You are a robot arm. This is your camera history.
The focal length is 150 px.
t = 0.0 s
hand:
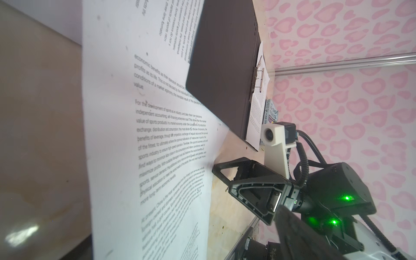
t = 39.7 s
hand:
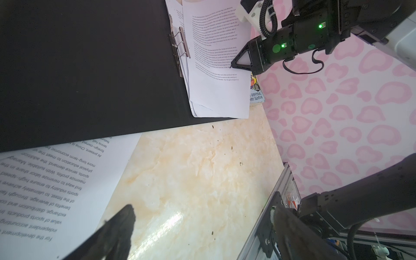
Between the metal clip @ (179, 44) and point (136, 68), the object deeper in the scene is the metal clip @ (179, 44).
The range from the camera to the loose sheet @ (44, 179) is 146 millimeters.
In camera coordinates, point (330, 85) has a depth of 547 millimeters.
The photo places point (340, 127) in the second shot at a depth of 551 millimeters.
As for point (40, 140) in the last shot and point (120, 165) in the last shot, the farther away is point (120, 165) in the last shot.
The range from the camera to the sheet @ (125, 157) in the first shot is 118 millimeters.
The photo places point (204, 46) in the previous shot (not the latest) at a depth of 196 millimeters.
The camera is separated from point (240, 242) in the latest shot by 321 millimeters.
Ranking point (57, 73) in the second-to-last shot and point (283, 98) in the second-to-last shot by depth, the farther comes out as point (283, 98) in the second-to-last shot.
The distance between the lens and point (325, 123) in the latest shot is 576 millimeters.
